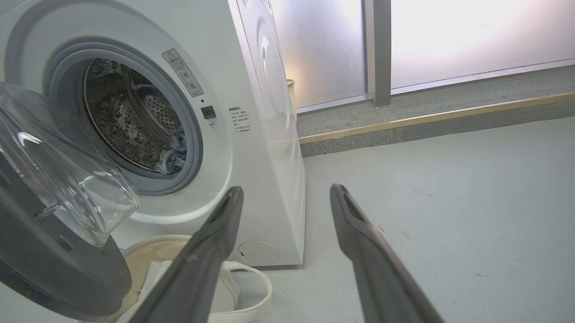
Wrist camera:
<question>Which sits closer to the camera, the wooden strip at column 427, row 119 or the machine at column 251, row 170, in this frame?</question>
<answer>the machine</answer>
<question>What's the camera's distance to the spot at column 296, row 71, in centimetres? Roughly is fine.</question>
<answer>129 centimetres</answer>
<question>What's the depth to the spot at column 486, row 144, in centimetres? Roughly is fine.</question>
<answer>92 centimetres</answer>
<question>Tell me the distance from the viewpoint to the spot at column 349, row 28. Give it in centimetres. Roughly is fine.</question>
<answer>116 centimetres</answer>
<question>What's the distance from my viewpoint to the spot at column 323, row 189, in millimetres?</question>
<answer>915 millimetres</answer>
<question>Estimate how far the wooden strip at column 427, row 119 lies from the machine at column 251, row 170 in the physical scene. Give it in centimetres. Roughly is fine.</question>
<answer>97 centimetres</answer>
